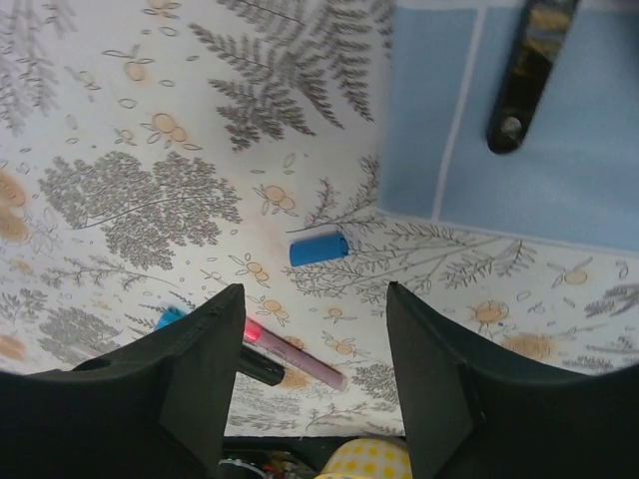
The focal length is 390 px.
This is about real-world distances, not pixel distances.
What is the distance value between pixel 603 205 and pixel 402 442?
0.966 feet

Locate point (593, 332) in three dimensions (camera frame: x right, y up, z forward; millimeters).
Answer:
(146, -47, 207)

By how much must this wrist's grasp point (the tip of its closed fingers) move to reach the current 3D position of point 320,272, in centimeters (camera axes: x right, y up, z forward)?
(0.2, 0.2, 7.7)

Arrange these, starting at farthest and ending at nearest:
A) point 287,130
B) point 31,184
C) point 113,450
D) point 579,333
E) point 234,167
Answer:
point 31,184 → point 579,333 → point 234,167 → point 287,130 → point 113,450

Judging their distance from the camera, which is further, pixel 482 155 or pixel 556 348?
pixel 556 348

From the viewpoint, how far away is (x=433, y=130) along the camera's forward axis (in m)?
0.146

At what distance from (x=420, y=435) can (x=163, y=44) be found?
0.539ft

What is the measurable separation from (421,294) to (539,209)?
84mm

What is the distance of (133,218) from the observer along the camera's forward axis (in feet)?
0.761

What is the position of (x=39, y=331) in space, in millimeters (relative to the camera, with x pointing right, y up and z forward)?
(-284, -89, 392)

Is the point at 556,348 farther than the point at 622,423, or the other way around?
the point at 556,348

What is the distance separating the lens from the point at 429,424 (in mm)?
92

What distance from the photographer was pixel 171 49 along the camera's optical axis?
154mm

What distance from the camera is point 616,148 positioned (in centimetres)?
13.5

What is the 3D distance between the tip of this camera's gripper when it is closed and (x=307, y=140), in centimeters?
6.7

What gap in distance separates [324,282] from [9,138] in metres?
0.190

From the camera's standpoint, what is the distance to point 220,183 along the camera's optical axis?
7.75 inches

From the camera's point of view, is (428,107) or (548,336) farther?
(548,336)

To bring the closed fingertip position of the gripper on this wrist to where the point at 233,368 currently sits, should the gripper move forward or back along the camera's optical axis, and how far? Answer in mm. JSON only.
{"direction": "back", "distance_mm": 22}

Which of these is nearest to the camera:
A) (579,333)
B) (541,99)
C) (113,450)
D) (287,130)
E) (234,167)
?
(113,450)

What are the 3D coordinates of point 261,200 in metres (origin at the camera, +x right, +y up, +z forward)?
(-0.030, 0.022, 0.198)

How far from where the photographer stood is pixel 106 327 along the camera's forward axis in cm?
34.7

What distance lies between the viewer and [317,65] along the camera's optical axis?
0.145 meters

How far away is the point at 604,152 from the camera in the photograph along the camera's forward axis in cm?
13.7

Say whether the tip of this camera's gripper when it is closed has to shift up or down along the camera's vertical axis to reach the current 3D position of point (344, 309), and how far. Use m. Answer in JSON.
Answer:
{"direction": "down", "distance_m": 0.022}

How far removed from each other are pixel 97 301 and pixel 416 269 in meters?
0.259

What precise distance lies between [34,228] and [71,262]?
3.4 centimetres
